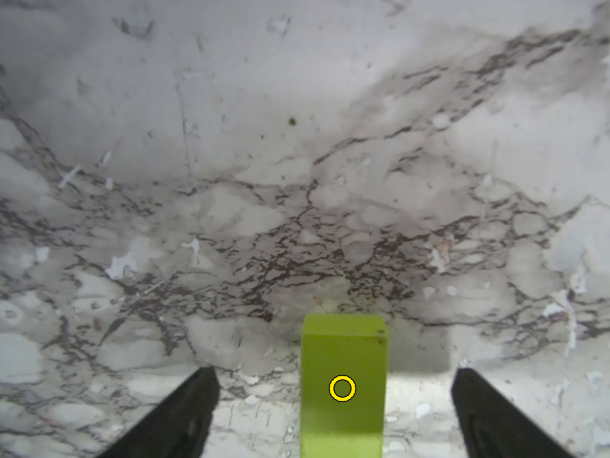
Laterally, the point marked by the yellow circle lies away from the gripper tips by 0.003 meters to the right.
